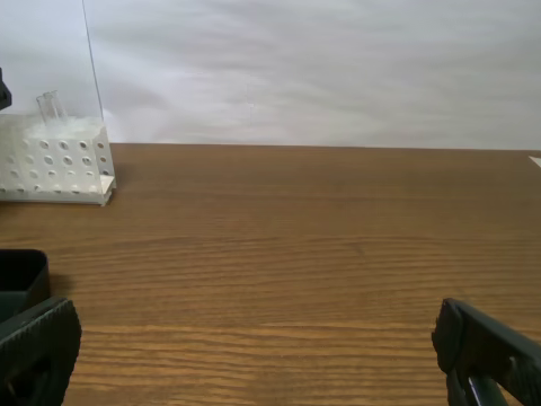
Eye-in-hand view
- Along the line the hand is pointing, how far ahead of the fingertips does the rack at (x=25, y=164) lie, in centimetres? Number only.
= 32.4
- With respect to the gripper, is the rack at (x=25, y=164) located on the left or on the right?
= left
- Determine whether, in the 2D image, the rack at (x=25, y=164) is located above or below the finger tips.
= above
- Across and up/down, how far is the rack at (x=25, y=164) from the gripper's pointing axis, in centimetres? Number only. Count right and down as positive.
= [-27.6, 8.6]
